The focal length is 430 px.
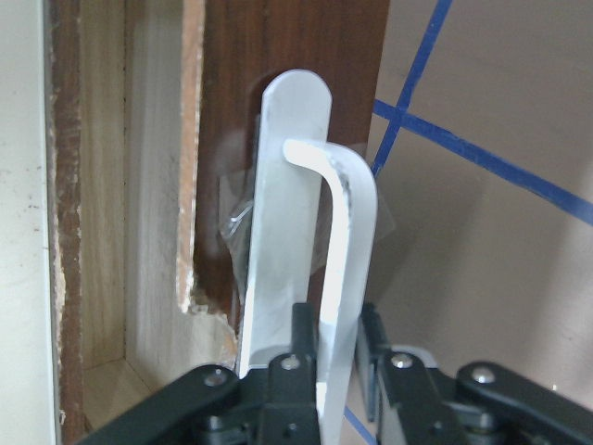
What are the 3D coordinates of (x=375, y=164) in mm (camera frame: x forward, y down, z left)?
(317, -41, -52)

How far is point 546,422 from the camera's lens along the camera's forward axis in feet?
0.29

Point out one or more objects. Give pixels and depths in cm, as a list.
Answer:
- white bar (348, 232): 11.7 cm

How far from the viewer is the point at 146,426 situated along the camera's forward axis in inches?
3.47

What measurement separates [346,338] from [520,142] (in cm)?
17.4

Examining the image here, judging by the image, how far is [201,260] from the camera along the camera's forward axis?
0.13 meters

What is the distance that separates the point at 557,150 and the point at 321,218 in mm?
158

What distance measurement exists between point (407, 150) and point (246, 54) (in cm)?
20.1

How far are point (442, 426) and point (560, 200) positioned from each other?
0.20 metres

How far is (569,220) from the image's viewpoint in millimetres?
229

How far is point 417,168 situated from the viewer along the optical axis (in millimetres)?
292

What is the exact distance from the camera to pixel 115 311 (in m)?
0.45

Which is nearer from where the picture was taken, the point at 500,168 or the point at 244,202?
the point at 244,202

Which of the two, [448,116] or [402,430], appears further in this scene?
[448,116]

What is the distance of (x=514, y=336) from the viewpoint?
25.7cm

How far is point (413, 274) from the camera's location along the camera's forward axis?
0.30m

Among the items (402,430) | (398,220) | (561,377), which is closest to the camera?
(402,430)

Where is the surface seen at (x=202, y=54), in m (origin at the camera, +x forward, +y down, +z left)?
(0.108, -0.041, 0.025)
